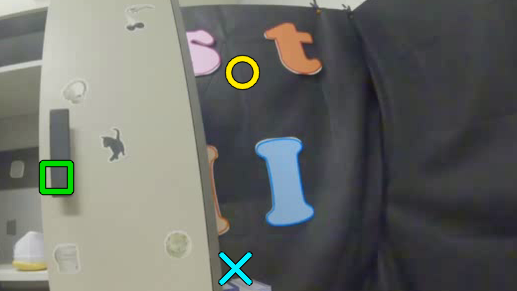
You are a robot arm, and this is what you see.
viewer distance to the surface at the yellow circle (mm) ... 1129
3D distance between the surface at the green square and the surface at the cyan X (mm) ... 701
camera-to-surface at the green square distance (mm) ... 376
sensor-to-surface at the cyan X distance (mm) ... 921
